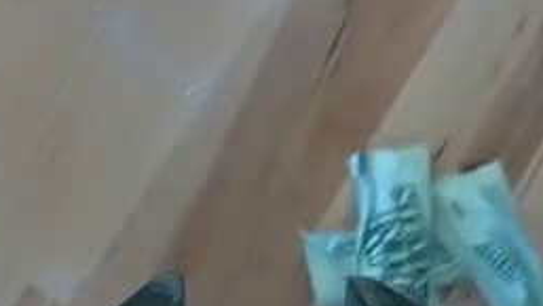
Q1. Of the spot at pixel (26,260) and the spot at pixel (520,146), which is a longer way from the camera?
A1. the spot at pixel (520,146)

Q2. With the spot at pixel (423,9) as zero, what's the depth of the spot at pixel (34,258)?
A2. -0.030 meters

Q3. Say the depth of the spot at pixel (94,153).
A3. 0.169 meters

